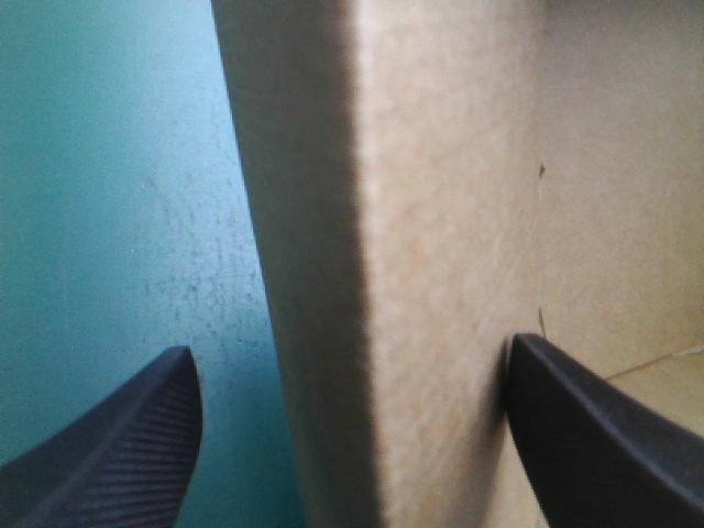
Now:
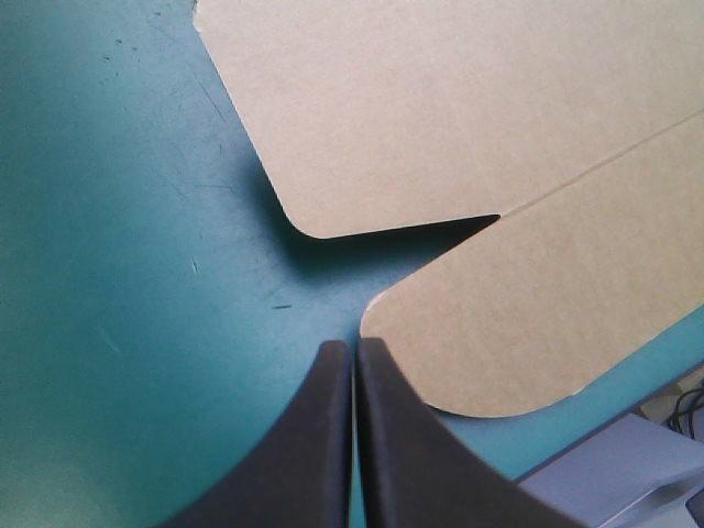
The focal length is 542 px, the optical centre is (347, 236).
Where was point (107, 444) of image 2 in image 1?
out of view
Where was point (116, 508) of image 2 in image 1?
out of view
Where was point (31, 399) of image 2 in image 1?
out of view
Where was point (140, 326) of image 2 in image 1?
out of view
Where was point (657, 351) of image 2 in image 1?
out of view
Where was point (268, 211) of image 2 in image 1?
out of view
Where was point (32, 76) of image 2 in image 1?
out of view
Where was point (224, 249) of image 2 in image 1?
out of view
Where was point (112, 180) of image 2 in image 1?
out of view
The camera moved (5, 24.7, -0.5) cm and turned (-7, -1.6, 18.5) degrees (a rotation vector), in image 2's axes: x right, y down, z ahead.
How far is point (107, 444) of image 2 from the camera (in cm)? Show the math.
Match in image 1: out of view, so can't triangulate
Depth ≈ 26.1 cm
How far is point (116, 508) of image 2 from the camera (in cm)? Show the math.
Match in image 1: out of view, so can't triangulate
Depth ≈ 25.3 cm
